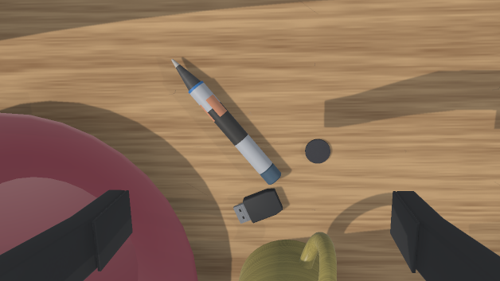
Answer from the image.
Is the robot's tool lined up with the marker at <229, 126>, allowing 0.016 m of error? Nope
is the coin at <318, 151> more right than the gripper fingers Yep
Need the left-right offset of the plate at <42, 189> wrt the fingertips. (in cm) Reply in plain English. The lateral offset of the plate at <42, 189> from the gripper fingertips is 17.5 cm left.
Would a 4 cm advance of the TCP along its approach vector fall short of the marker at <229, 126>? Yep
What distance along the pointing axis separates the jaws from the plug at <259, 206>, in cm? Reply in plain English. The gripper's remaining advance to be level with the plug at <259, 206> is 10.4 cm.
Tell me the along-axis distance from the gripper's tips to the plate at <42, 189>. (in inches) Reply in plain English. For the fingertips to be even with the plate at <42, 189>, the arm must advance 4.4 in.
